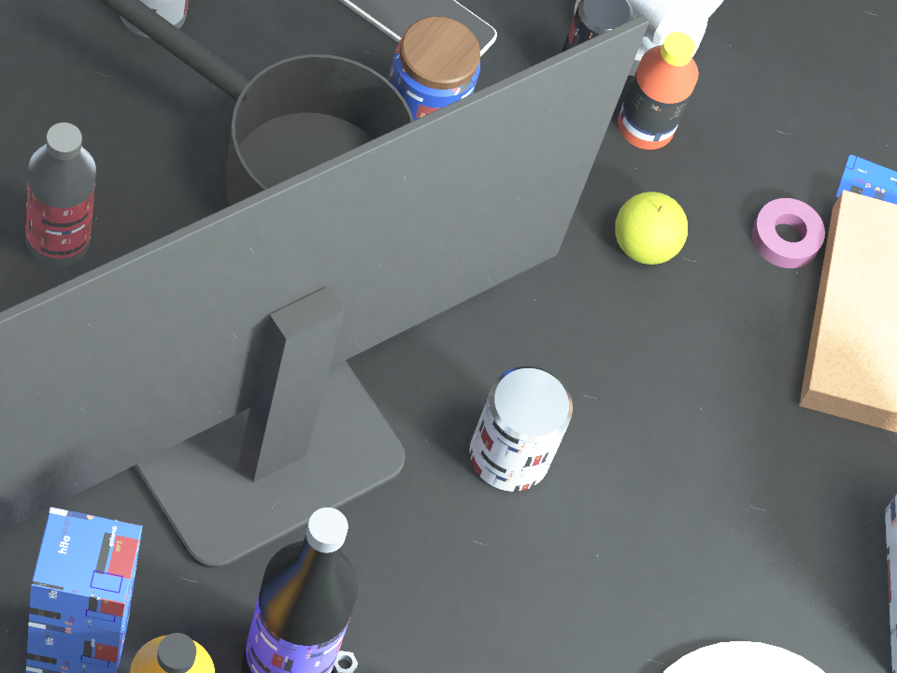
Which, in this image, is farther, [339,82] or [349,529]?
[339,82]

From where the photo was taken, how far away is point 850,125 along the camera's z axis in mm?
2627

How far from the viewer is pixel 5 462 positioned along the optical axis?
2.047 meters

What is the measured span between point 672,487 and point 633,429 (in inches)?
2.59

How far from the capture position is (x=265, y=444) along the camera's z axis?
2.265 metres

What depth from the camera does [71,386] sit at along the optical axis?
1.999 meters

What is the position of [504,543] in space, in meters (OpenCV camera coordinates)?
(0.049, 0.184, 2.350)

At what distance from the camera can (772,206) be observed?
2.543 meters

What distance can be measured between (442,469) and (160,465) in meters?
0.253

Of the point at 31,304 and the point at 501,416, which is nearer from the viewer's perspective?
the point at 31,304

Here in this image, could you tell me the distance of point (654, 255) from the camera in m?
2.473

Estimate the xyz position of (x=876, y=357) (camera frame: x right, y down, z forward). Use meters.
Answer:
(0.399, 0.020, 2.462)

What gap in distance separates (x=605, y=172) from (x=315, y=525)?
680 mm

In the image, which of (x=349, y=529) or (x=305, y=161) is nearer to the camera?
(x=349, y=529)

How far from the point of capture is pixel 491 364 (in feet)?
7.985

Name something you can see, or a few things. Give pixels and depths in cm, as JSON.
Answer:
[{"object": "nut", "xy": [348, 657], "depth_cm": 226.8}, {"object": "bottle", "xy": [60, 198], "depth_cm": 230.4}]

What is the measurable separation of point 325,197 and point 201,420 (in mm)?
310

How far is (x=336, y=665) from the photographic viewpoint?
2259mm
